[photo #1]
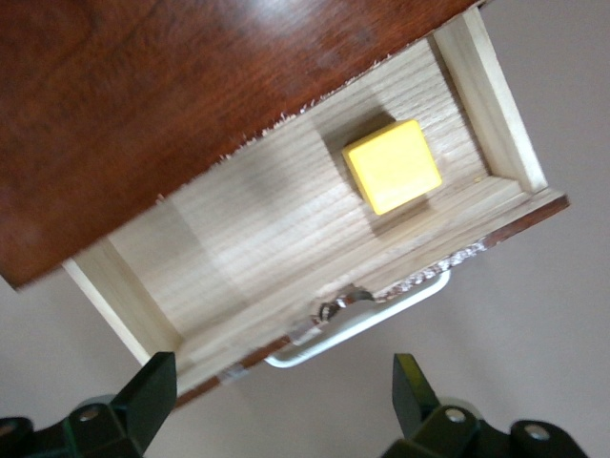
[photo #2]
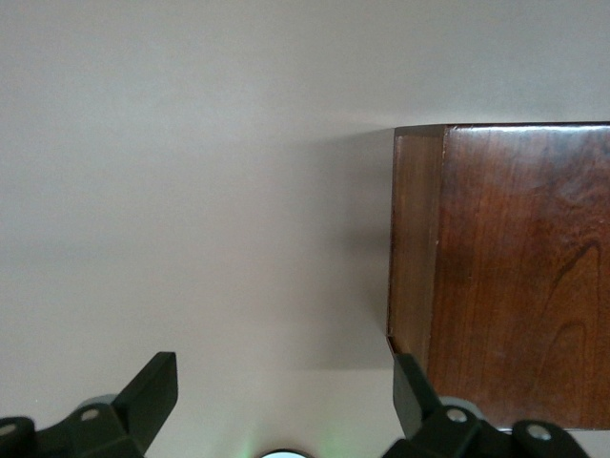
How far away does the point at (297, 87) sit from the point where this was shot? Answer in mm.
~531 millimetres
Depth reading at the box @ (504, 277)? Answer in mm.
~377 millimetres
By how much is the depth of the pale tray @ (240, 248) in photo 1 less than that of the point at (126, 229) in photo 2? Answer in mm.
279 millimetres
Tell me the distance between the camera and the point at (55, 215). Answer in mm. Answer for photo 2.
~580 millimetres
